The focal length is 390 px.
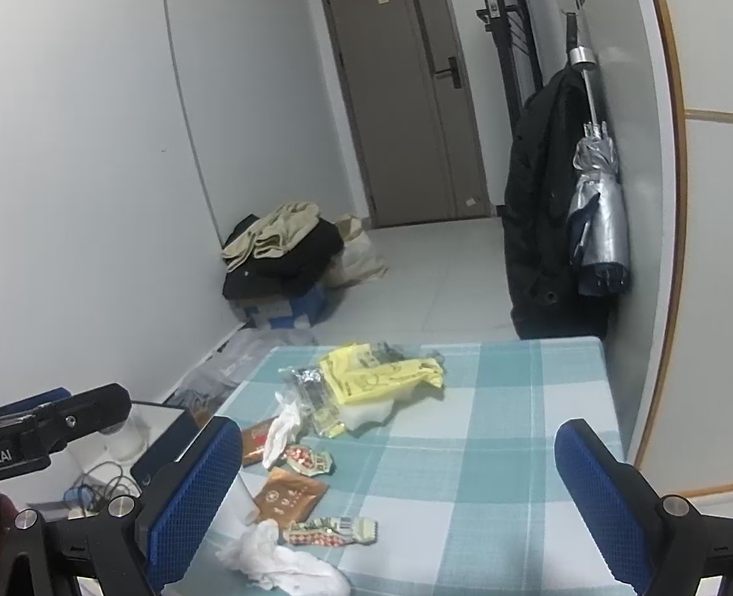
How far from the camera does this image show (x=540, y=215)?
50.8cm

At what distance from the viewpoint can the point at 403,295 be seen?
1.666 m

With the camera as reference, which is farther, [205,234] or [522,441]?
[205,234]

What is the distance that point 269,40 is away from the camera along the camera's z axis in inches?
70.15

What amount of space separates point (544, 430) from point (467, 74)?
2416 millimetres

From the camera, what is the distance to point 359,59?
2.313m

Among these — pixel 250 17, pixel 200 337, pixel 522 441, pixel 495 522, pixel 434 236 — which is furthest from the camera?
pixel 434 236

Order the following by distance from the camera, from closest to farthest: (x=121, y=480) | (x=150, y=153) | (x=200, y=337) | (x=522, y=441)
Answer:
(x=522, y=441)
(x=121, y=480)
(x=150, y=153)
(x=200, y=337)

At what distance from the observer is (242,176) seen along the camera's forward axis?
164.5cm

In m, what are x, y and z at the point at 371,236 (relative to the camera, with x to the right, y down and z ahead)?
(0.034, -0.410, 2.624)

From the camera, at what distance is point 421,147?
2465 millimetres

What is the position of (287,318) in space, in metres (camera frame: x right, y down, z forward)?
(-0.323, 0.082, 1.578)

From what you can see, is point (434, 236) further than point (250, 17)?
Yes

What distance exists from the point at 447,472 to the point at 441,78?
2.478 metres

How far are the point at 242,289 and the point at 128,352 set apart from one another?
481 mm

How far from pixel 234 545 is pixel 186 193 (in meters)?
1.345

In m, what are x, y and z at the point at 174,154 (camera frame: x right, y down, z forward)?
(-0.718, -0.531, 1.268)

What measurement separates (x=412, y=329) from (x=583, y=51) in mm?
1091

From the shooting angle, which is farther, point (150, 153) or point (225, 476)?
point (150, 153)

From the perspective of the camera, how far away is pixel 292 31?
197.9 centimetres

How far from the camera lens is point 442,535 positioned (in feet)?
0.814

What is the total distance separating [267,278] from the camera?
137.2cm

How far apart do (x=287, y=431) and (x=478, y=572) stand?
8.60 inches
